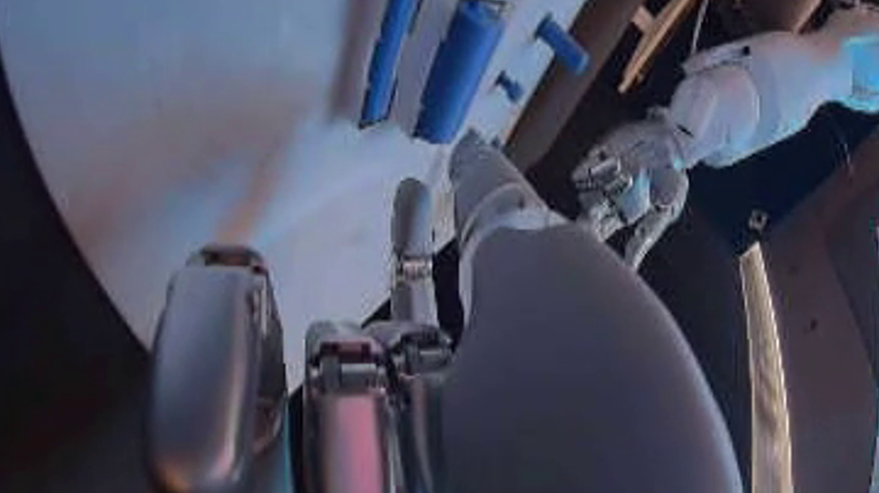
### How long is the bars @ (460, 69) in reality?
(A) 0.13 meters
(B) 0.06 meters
(B)

